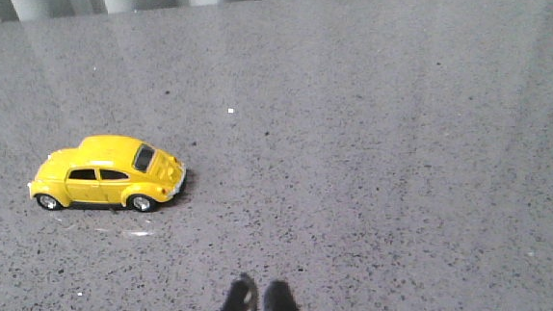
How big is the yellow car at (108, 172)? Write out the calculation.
Actual span ≈ 10.4 cm
Edge pixels: (38, 171), (185, 174)
Apparent span = √((185 − 38)² + (174 − 171)²) = 147 px
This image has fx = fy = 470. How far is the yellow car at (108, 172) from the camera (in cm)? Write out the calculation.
Depth = focal length × actual span / apparent span = 470 × 10.4 / 147 = 33.3 cm
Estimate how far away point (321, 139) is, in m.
0.369
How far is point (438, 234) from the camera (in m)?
0.287
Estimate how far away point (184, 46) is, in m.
0.519
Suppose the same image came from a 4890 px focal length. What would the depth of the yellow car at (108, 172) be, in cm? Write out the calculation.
Depth = focal length × actual span / apparent span = 4890 × 10.4 / 147 = 346.0 cm
